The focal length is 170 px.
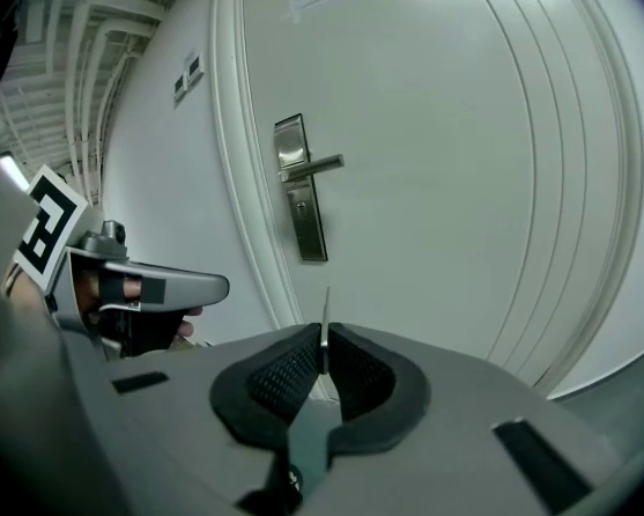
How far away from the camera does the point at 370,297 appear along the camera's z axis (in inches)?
16.15

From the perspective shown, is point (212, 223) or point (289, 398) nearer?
point (289, 398)

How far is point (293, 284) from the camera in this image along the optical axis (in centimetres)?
49.9

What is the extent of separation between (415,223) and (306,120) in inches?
11.80

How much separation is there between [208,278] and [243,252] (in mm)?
418

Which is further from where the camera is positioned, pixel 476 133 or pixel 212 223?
pixel 212 223

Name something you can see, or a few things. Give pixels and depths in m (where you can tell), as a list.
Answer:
- lock (302, 188): 0.350 m
- thin key (326, 315)

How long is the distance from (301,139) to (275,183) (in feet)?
0.397

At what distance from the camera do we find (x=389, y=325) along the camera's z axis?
42.2 centimetres

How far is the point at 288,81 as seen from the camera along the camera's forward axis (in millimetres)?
264

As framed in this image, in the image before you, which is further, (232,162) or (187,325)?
(232,162)

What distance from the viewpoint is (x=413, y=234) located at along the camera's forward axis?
309 millimetres

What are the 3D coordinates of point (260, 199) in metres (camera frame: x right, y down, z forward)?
(-0.156, -0.146, 0.415)

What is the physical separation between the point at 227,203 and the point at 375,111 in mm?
455

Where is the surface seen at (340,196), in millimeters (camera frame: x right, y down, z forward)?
(37, -125, 336)

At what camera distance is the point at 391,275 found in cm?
36.5

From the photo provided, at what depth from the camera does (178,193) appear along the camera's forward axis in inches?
22.94

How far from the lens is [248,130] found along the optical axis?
1.133ft
